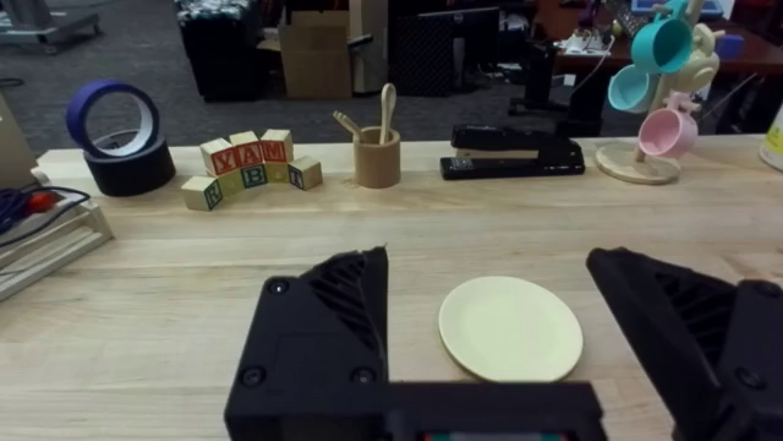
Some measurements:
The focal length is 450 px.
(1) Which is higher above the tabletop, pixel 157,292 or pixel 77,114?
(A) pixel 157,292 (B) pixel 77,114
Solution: B
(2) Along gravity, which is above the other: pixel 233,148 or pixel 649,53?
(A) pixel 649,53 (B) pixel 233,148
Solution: A
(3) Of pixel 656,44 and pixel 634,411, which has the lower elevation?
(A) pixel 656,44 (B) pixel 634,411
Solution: B
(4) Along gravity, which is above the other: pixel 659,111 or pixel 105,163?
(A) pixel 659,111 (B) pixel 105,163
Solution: A
